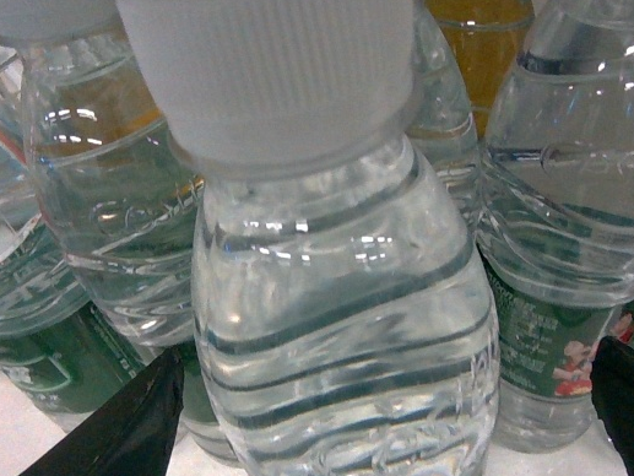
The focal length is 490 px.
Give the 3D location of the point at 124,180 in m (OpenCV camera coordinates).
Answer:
(-0.050, -0.015, 0.130)

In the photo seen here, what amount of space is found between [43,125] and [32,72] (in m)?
0.013

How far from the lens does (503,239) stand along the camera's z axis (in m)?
0.153

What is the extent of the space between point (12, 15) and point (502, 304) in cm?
16.1

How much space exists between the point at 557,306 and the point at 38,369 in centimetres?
18.8

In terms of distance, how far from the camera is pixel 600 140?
0.120 metres

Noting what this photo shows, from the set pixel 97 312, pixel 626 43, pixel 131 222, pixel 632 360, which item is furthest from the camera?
pixel 97 312

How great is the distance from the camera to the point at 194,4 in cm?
8.8

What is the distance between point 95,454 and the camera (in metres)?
0.072

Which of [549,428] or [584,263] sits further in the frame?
[549,428]

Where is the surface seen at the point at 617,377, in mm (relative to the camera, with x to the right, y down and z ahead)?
(56, 26, 87)

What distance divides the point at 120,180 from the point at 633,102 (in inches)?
5.09

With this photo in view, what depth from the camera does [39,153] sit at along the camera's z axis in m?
0.131

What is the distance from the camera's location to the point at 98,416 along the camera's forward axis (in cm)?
8.0

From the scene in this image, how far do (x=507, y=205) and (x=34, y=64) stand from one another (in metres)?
0.132

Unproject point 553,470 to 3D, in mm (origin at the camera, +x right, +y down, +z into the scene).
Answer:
(111, 109, 221)

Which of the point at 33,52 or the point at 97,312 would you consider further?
the point at 97,312

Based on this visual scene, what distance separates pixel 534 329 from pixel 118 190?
13.8cm

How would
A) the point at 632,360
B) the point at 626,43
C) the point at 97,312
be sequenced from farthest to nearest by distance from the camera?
the point at 97,312, the point at 626,43, the point at 632,360

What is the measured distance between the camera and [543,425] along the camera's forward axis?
0.670 ft

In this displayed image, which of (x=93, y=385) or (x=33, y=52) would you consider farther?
(x=93, y=385)

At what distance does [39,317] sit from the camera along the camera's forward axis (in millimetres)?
176

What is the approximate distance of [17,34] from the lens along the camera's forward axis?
11.7 cm
